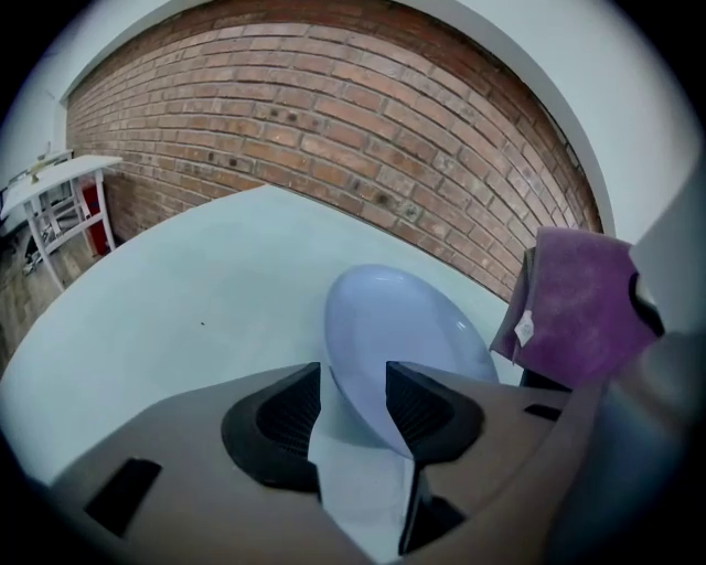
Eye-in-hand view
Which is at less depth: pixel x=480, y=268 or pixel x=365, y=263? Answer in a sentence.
Pixel x=480, y=268 and pixel x=365, y=263 differ in depth, and the closer of them is pixel x=365, y=263.
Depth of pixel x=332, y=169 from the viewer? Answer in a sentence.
From the look of it, pixel x=332, y=169 is 418 mm from the camera.
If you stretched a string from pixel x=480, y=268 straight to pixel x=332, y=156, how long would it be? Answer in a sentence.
The segment joining pixel x=480, y=268 and pixel x=332, y=156 has a length of 646 mm.
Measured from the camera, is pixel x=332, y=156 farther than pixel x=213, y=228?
Yep
